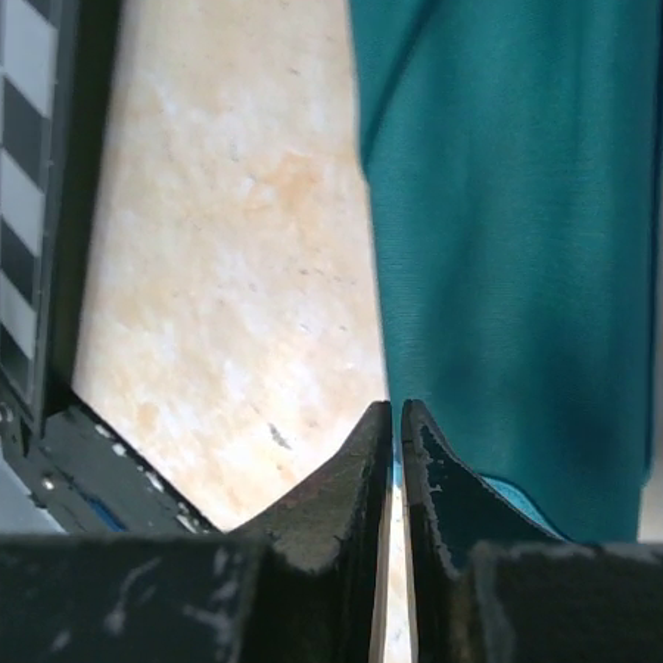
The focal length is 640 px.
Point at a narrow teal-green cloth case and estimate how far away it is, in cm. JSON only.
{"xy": [511, 55], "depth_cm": 13.6}
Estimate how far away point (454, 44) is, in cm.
14.3
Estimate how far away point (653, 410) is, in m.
0.148
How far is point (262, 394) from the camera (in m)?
0.244
